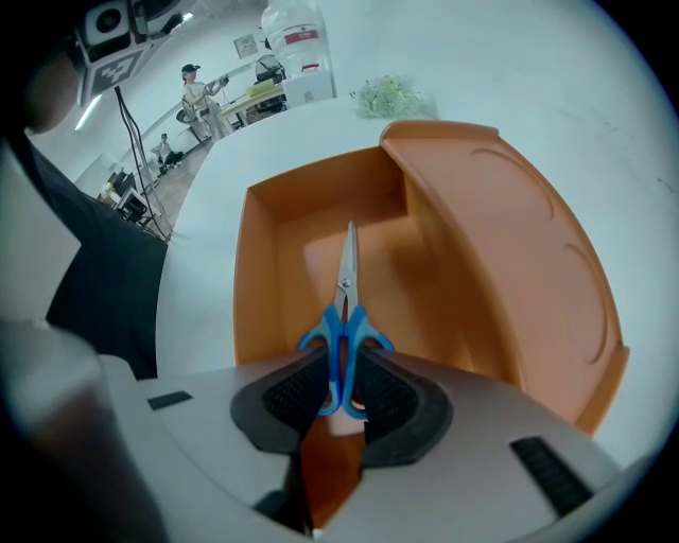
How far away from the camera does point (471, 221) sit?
6.6 centimetres

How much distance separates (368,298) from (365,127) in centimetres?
32.3

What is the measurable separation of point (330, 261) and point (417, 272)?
7.1 cm

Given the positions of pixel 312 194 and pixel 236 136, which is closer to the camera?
pixel 312 194

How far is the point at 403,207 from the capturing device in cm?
14.1

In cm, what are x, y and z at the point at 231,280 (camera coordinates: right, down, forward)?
(-11.0, 1.2, 14.5)

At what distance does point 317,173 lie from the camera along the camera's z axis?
118mm

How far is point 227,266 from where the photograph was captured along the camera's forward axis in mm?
153

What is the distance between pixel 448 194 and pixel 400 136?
2.54 inches

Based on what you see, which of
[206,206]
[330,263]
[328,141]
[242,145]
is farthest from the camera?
[242,145]

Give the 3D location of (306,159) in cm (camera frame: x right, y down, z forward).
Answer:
(-5.3, -16.9, 21.8)

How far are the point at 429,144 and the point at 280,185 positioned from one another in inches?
4.74

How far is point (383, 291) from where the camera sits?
0.389 ft

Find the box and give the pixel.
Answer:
(265, 277)

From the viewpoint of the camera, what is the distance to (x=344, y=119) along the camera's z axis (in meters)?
0.281

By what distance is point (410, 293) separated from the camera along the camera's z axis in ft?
0.378

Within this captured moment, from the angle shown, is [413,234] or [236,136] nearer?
[413,234]

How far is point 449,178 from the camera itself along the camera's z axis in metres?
0.078
